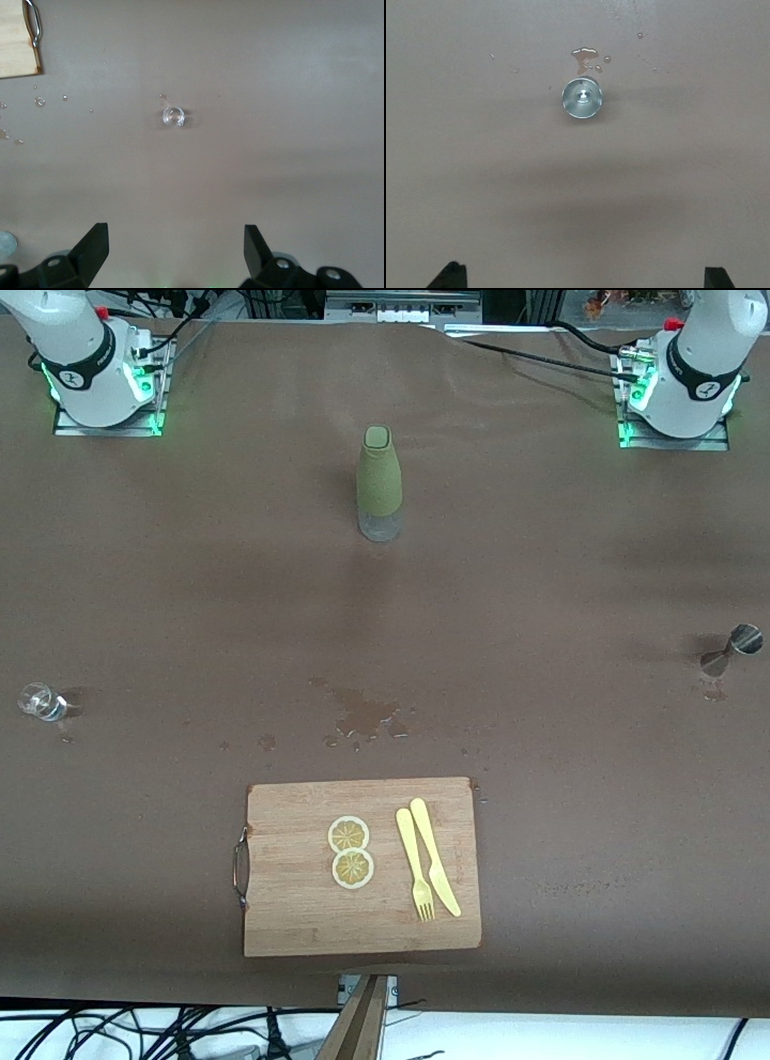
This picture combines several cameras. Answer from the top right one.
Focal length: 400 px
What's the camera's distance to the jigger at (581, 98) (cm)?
Along the camera's viewing axis, the jigger at (581, 98) is 58.7 cm out.

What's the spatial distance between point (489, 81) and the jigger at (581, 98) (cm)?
The actual distance between point (489, 81) and the jigger at (581, 98) is close to 13.5 cm.

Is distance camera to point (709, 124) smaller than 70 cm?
Yep

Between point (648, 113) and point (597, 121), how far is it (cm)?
The 3D distance between point (597, 121) and point (648, 113) comes to 7.7 cm.

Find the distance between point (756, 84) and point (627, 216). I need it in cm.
The estimated distance from point (627, 216) to point (756, 84) is 28.1 cm.

